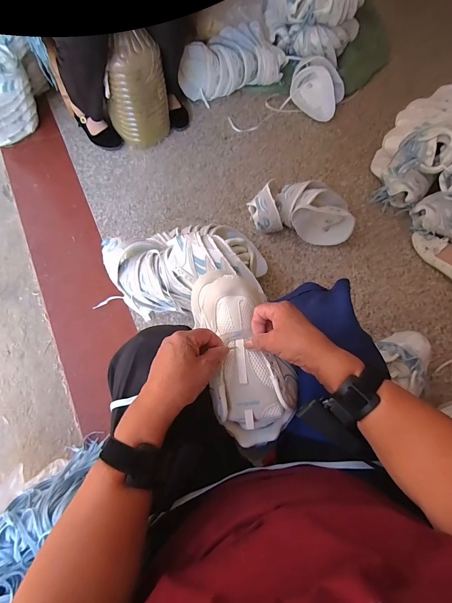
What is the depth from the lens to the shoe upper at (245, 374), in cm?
41.3
